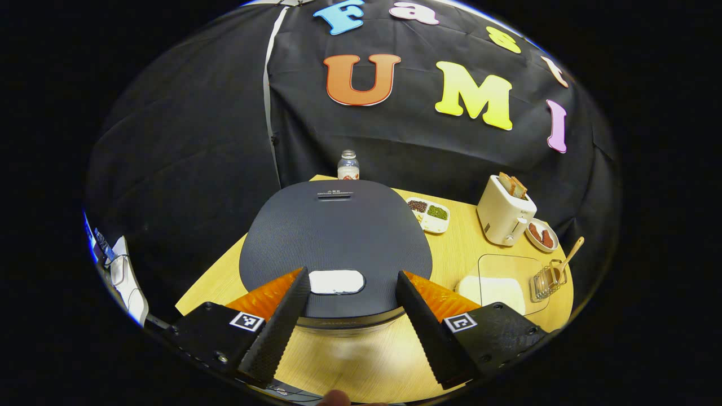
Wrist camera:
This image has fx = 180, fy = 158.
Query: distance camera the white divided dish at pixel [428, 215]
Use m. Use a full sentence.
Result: From the viewpoint of this photo, the white divided dish at pixel [428, 215] is 0.517m away.
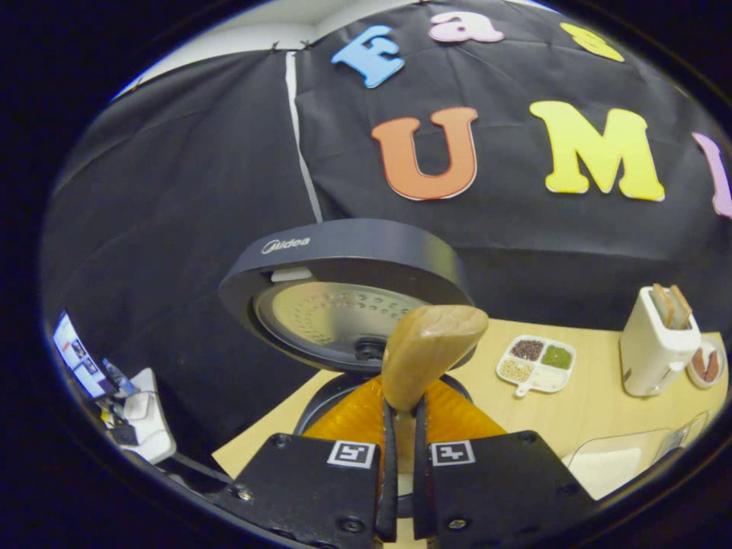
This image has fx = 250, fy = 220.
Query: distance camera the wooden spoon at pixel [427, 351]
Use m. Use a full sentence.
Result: From the viewpoint of this photo, the wooden spoon at pixel [427, 351] is 0.081m away.
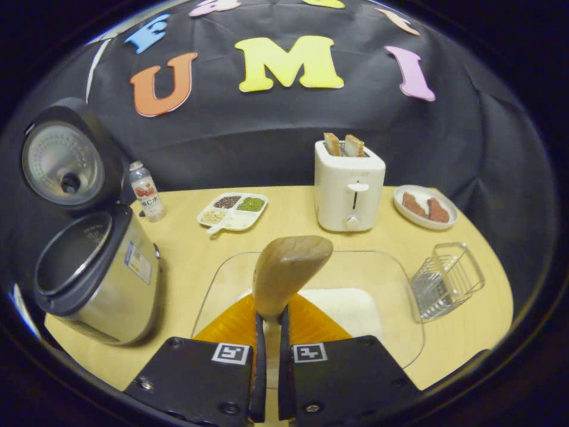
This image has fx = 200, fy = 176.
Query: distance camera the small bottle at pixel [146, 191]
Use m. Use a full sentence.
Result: From the viewpoint of this photo, the small bottle at pixel [146, 191] is 0.405m away.
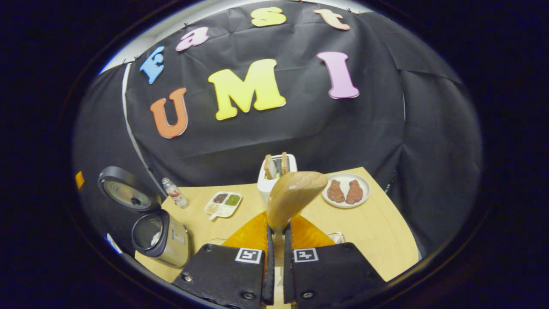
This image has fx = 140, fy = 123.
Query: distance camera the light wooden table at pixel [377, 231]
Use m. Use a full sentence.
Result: From the viewpoint of this photo, the light wooden table at pixel [377, 231] is 0.277m away.
